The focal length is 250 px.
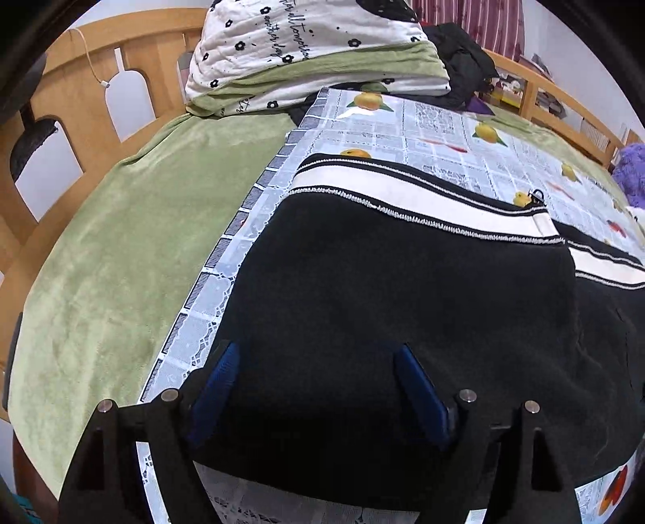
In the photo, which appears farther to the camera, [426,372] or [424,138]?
[424,138]

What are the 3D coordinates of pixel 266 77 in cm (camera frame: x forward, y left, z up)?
(39.8, 11.3, 44.2)

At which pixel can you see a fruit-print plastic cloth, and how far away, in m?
[435,125], 0.357 m

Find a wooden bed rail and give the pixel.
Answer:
(69, 97)

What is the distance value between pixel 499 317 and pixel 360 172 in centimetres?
15.1

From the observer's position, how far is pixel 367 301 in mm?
135

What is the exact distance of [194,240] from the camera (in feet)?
0.701

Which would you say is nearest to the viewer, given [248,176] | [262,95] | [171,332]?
[171,332]

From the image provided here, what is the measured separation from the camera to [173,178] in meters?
0.300

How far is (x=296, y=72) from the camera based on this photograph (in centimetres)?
38.4

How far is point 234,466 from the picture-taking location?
87 mm

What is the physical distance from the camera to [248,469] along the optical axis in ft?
0.282

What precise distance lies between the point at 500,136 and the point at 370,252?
18.84 inches

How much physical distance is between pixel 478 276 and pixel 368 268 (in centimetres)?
7.7

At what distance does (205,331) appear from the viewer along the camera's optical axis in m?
0.154

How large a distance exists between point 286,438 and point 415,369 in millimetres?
64

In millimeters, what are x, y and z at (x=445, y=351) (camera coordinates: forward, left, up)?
(117, -68, -38)

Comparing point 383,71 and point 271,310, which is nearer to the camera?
point 271,310

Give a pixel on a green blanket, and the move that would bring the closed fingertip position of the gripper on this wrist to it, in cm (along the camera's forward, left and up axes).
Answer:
(113, 258), offset (7.6, 22.9, 5.9)

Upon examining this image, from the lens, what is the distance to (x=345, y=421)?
0.323 feet
